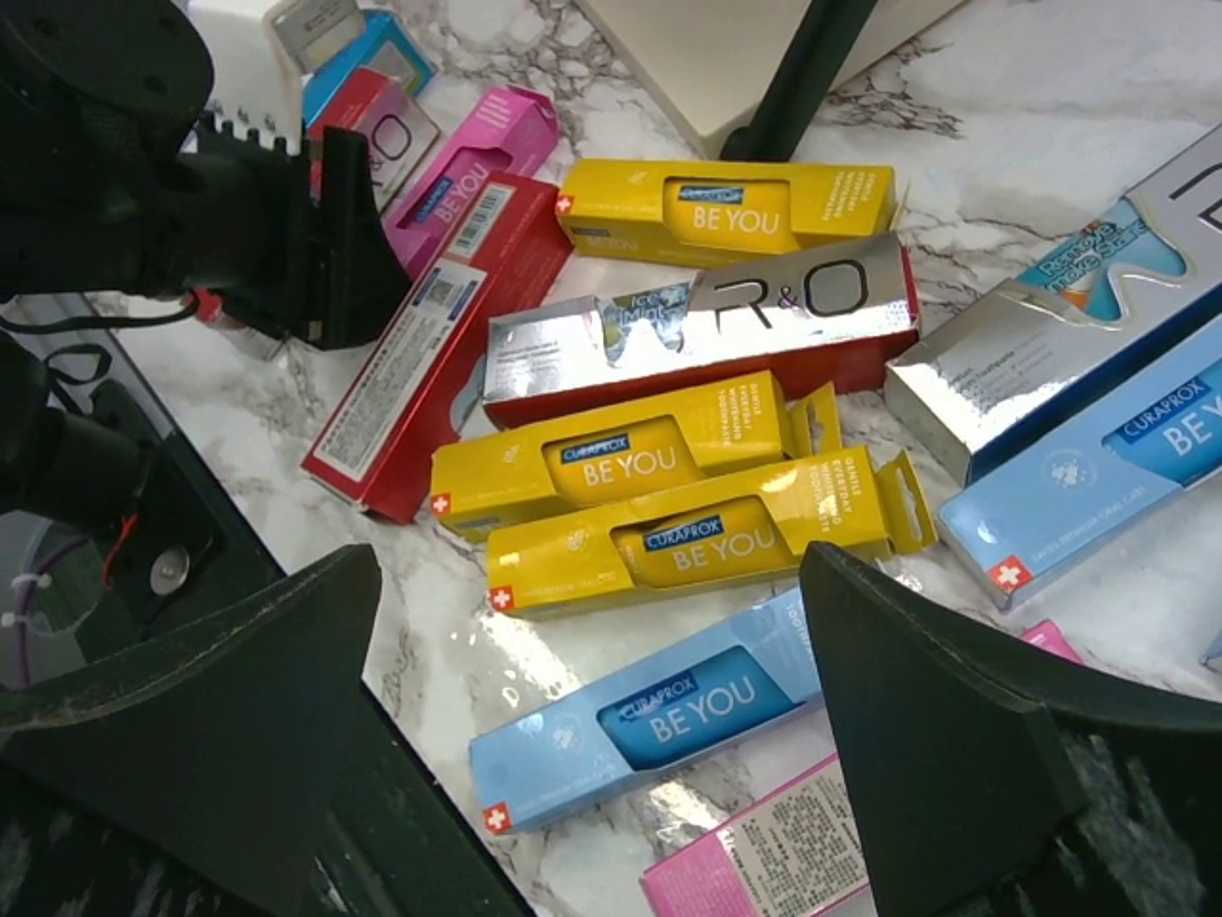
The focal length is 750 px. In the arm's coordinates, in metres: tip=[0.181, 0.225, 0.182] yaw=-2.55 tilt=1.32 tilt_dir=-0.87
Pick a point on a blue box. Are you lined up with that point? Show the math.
Blue box: at (732, 679)
Spot straight below the gripper: (750, 670)
Error right in the picture ≈ -0.007 m
Error up in the picture ≈ -0.002 m
Picture right, in the arm's axes = (cos(yaw), sin(yaw)) = (cos(-2.55), sin(-2.55)) = (-0.830, -0.558)
Picture up, in the arm's axes = (-sin(yaw), cos(yaw)) = (0.558, -0.830)
Move = error right × picture right + error up × picture up = -0.007 × (-0.830, -0.558) + (-0.002) × (0.558, -0.830) = (0.005, 0.006) m
New position = tip + move = (0.181, 0.225) + (0.005, 0.006) = (0.186, 0.231) m
Distance to move = √(0.005² + 0.006²) = 0.008 m
Lined up (within 0.02 m)? 0.008 < 0.02, so yes
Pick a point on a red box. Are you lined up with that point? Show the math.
Red box: at (413, 392)
Spot straight below the gripper: (750, 670)
Error right in the picture ≈ -0.147 m
Error up in the picture ≈ 0.138 m
Picture right, in the arm's axes = (cos(yaw), sin(yaw)) = (cos(-2.55), sin(-2.55)) = (-0.830, -0.558)
Picture up, in the arm's axes = (-sin(yaw), cos(yaw)) = (0.558, -0.830)
Move = error right × picture right + error up × picture up = -0.147 × (-0.830, -0.558) + 0.138 × (0.558, -0.830) = (0.199, -0.033) m
New position = tip + move = (0.181, 0.225) + (0.199, -0.033) = (0.380, 0.192) m
Distance to move = √(0.199² + (-0.033)²) = 0.202 m
Lined up (within 0.02 m)? 0.202 ≥ 0.02, so no
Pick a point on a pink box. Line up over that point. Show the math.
Pink box: at (510, 132)
Spot straight below the gripper: (750, 670)
Error right in the picture ≈ -0.109 m
Error up in the picture ≈ 0.301 m
Picture right, in the arm's axes = (cos(yaw), sin(yaw)) = (cos(-2.55), sin(-2.55)) = (-0.830, -0.558)
Picture up, in the arm's axes = (-sin(yaw), cos(yaw)) = (0.558, -0.830)
Move = error right × picture right + error up × picture up = -0.109 × (-0.830, -0.558) + 0.301 × (0.558, -0.830) = (0.258, -0.189) m
New position = tip + move = (0.181, 0.225) + (0.258, -0.189) = (0.439, 0.036) m
Distance to move = √(0.258² + (-0.189)²) = 0.320 m
Lined up to begin with (within 0.02 m)? 0.320 ≥ 0.02, so no
